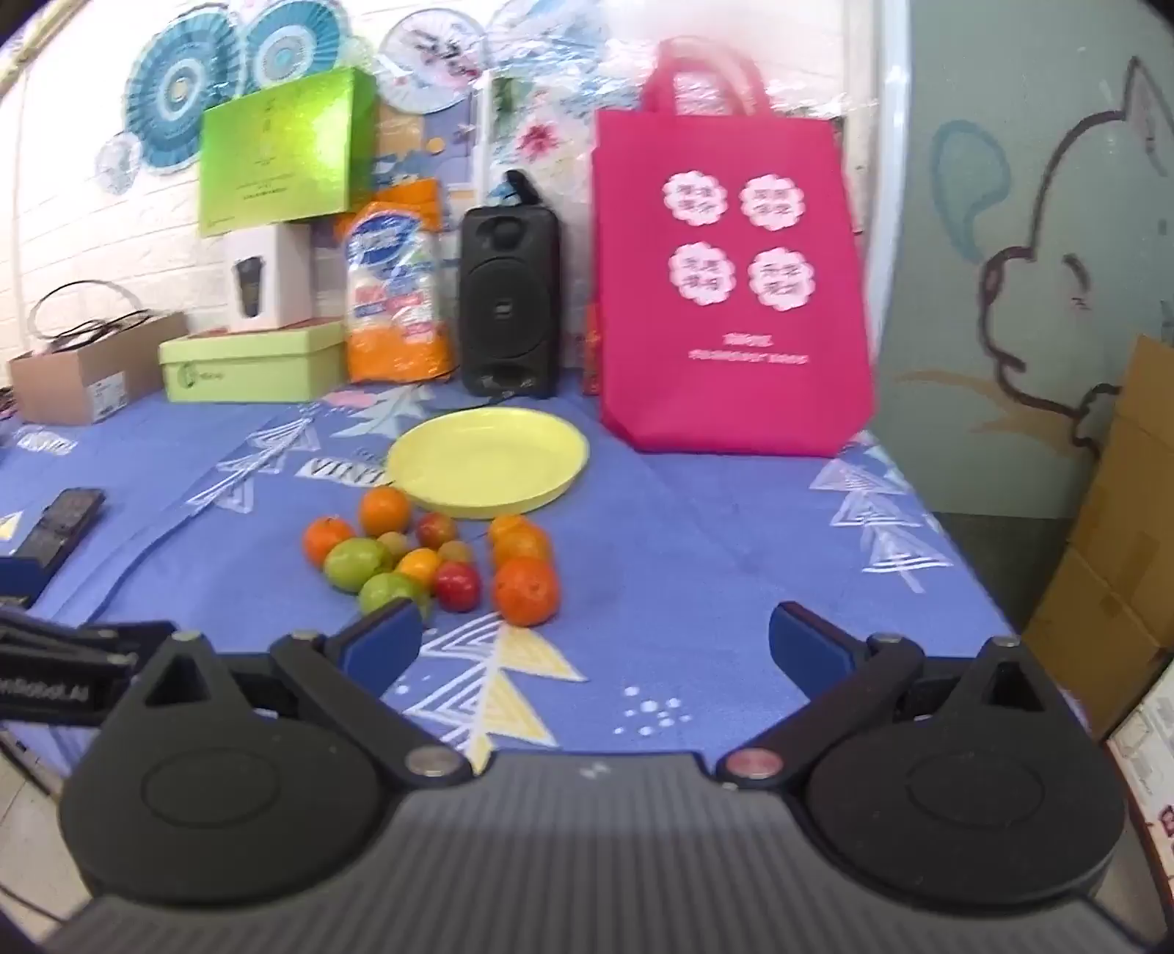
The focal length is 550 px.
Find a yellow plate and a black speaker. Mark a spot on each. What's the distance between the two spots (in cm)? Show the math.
Yellow plate: pixel (483, 461), depth: about 51.6 cm
Black speaker: pixel (511, 246), depth: about 59.0 cm
Difference across the image: about 25.0 cm
Depth difference = 59.0 - 51.6 = 7.4 cm
Distance = sqrt(difference across the image^2 + depth difference^2) = sqrt(25.0^2 + 7.4^2) = 26.1 cm
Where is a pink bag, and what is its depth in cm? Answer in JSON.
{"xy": [731, 306], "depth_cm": 54.9}
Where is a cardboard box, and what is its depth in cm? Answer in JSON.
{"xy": [291, 150], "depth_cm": 55.6}
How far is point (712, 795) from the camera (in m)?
0.050
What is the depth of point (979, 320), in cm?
67.9
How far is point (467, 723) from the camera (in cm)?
24.9
